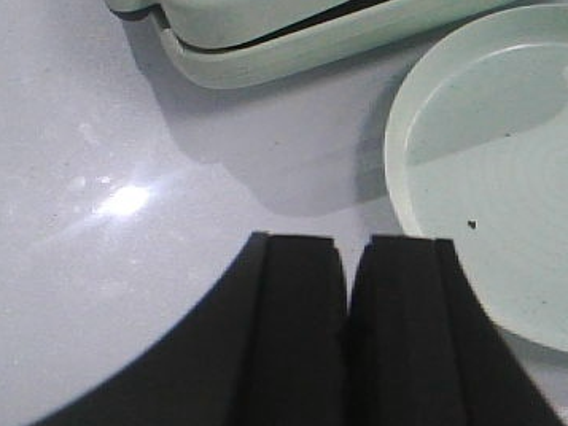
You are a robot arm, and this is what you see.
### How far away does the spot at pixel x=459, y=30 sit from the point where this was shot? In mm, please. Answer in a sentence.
From the look of it, the spot at pixel x=459, y=30 is 383 millimetres from the camera.

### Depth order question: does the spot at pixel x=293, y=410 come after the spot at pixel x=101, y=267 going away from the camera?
No

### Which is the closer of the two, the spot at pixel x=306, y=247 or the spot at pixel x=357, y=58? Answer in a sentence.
The nearer to the camera, of the spot at pixel x=306, y=247 and the spot at pixel x=357, y=58, is the spot at pixel x=306, y=247.

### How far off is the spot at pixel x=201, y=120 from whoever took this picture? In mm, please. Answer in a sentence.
The camera is separated from the spot at pixel x=201, y=120 by 403 millimetres.

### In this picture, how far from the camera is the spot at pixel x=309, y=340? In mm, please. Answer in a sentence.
From the look of it, the spot at pixel x=309, y=340 is 93 millimetres from the camera.

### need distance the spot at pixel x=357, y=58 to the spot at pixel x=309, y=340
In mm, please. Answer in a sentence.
The actual distance between the spot at pixel x=357, y=58 and the spot at pixel x=309, y=340 is close to 336 millimetres.

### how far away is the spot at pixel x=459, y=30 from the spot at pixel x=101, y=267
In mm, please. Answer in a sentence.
The real-world distance between the spot at pixel x=101, y=267 and the spot at pixel x=459, y=30 is approximately 207 millimetres.

